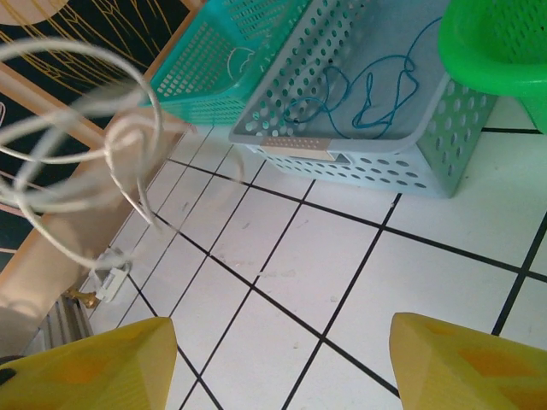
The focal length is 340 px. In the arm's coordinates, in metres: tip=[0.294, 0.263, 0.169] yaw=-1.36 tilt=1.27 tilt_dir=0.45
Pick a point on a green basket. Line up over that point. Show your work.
Green basket: at (492, 40)
Where the gripper would land: below the image
Gap right in the image ≈ 0.109 m
Gap up in the image ≈ 0.177 m
Image right, in the arm's axes = (cos(yaw), sin(yaw)) = (cos(-1.36), sin(-1.36)) = (0.209, -0.978)
Image up, in the arm's axes = (-sin(yaw), cos(yaw)) = (0.978, 0.209)
Move = gap right × image right + gap up × image up = 0.109 × (0.209, -0.978) + 0.177 × (0.978, 0.209) = (0.196, -0.070) m
Goal = tip + move = (0.294, 0.263) + (0.196, -0.070) = (0.490, 0.193) m
Length of the move = √(0.196² + (-0.070)²) = 0.208 m
Lined up before the move (within 0.02 m)? 0.208 ≥ 0.02, so no
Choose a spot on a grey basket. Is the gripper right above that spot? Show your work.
Grey basket: at (422, 155)
Where the gripper would land: below the image
Gap right in the image ≈ 0.046 m
Gap up in the image ≈ 0.121 m
Image right, in the arm's axes = (cos(yaw), sin(yaw)) = (cos(-1.36), sin(-1.36)) = (0.209, -0.978)
Image up, in the arm's axes = (-sin(yaw), cos(yaw)) = (0.978, 0.209)
Move = gap right × image right + gap up × image up = 0.046 × (0.209, -0.978) + 0.121 × (0.978, 0.209) = (0.128, -0.020) m
Goal = tip + move = (0.294, 0.263) + (0.128, -0.020) = (0.422, 0.243) m
Length of the move = √(0.128² + (-0.020)²) = 0.130 m
Lined up (within 0.02 m)? 0.130 ≥ 0.02, so no
